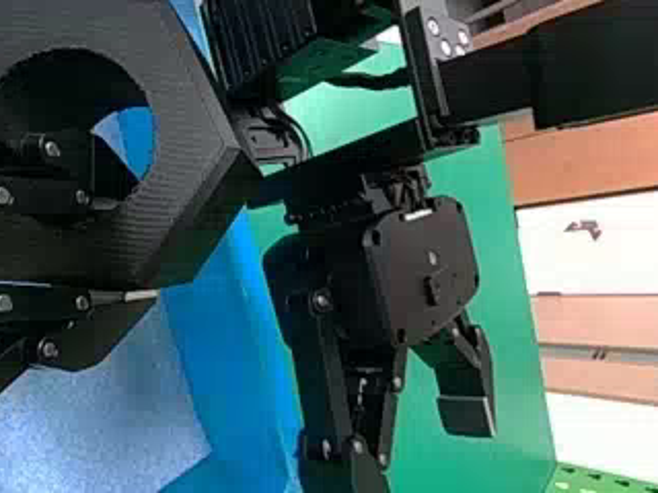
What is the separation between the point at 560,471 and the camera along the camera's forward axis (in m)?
0.934

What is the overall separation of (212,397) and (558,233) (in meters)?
2.529

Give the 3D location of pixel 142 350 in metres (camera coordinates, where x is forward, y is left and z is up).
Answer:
(0.324, 0.136, -0.076)

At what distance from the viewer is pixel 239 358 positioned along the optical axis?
30.2 cm

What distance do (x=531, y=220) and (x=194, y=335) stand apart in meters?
2.566

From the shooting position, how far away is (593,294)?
2.232m

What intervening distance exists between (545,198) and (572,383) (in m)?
1.312

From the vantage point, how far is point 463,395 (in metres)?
0.225

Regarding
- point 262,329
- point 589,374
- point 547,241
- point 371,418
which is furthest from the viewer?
point 547,241

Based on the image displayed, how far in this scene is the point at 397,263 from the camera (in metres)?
0.159

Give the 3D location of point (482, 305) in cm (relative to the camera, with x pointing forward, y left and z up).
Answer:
(73.5, -25.5, -9.8)

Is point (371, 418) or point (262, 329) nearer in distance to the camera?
point (371, 418)

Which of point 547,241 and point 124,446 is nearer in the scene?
point 124,446

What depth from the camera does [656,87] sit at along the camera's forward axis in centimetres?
11.1

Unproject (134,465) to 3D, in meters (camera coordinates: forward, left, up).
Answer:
(0.309, 0.136, -0.154)

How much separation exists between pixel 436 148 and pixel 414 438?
0.513 meters

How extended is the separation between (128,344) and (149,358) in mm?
19

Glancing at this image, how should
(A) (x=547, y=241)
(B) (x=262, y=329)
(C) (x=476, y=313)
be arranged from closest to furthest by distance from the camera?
(B) (x=262, y=329) < (C) (x=476, y=313) < (A) (x=547, y=241)

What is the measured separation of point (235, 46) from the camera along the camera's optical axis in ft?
0.649

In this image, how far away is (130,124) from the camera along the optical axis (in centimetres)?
31.9

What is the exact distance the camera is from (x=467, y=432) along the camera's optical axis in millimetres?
227

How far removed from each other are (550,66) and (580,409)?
147.6 centimetres

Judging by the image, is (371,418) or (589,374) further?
(589,374)
